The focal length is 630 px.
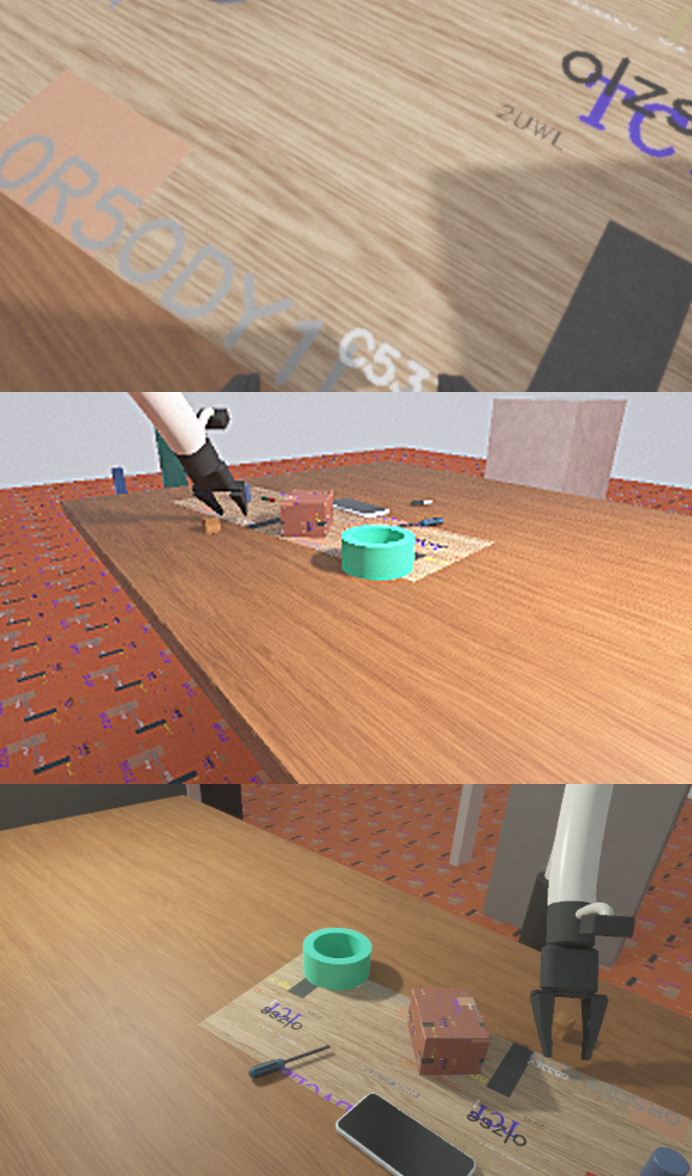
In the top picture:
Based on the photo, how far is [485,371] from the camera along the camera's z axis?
0.18m

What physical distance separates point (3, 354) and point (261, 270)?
7.5 centimetres

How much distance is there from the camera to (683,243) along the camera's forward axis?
0.20m

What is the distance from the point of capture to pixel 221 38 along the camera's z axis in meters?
0.23

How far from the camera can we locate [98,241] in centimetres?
19.3

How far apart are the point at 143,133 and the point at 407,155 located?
9.0 centimetres

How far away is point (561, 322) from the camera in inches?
7.28

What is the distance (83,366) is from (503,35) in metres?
0.18

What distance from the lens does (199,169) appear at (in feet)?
0.67

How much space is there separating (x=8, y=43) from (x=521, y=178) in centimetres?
19.1

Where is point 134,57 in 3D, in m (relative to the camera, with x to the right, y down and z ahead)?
(-0.078, -0.051, 0.226)

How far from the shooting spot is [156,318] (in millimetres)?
182

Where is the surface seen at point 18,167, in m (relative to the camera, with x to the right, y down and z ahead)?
(-0.108, -0.010, 0.204)

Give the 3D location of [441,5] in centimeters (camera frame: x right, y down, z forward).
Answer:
(3.7, -7.5, 24.2)

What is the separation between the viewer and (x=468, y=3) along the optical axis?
0.797ft

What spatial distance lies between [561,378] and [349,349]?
5.9cm

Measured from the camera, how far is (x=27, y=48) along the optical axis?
8.92 inches
